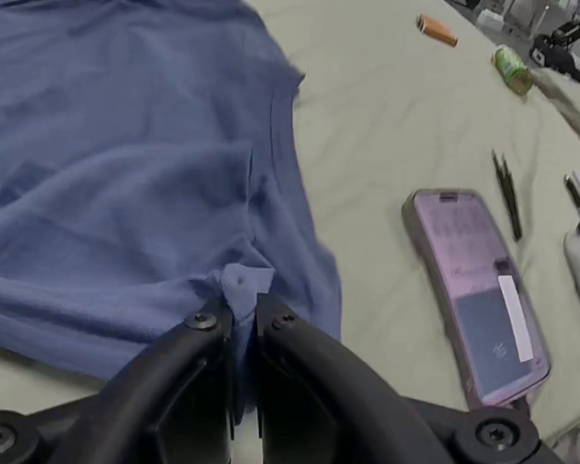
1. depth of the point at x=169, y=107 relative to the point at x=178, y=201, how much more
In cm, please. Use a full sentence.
Relative to the point at x=178, y=201, the point at x=169, y=107 is further back by 5.8 cm.
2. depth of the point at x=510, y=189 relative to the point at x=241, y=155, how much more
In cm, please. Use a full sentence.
Relative to the point at x=241, y=155, the point at x=510, y=189 is further back by 9.4 cm.
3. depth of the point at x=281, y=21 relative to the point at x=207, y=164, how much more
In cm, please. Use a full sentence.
Relative to the point at x=207, y=164, the point at x=281, y=21 is further back by 20.4 cm.
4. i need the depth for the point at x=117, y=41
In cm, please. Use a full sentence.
The point at x=117, y=41 sits 28.1 cm from the camera.
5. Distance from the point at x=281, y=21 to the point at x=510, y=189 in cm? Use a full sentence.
The Euclidean distance from the point at x=510, y=189 to the point at x=281, y=21 measures 35.8 cm.
